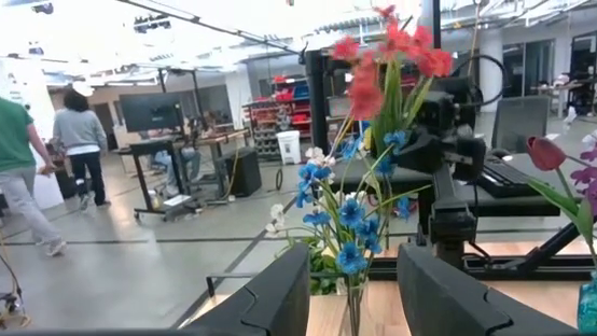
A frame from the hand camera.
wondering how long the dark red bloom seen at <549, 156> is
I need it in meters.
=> About 0.047 m
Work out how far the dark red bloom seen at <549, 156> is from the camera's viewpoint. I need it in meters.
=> About 0.418 m
